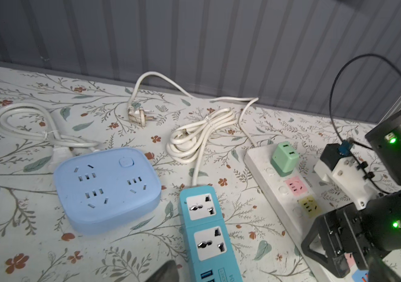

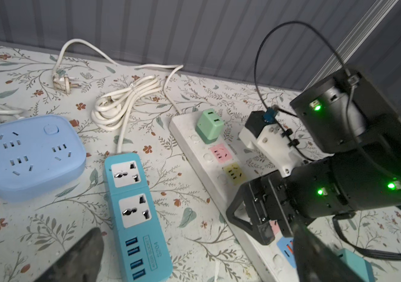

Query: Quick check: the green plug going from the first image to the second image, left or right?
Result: Left
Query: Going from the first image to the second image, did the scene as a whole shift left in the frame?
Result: Yes
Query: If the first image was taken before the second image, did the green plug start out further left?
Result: No
